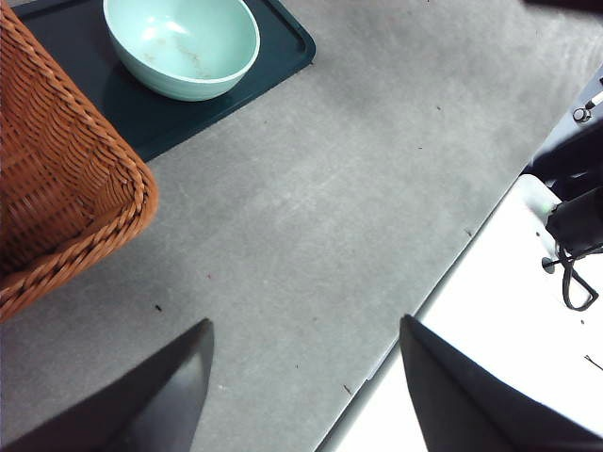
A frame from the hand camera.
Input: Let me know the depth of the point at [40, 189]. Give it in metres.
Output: about 0.298 m
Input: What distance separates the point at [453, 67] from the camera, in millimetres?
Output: about 558 mm
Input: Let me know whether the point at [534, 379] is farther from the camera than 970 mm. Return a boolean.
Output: false
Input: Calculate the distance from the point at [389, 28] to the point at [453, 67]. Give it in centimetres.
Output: about 9.8 cm
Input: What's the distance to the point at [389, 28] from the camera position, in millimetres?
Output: about 537 mm
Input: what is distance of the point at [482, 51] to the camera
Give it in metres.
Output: about 0.599 m
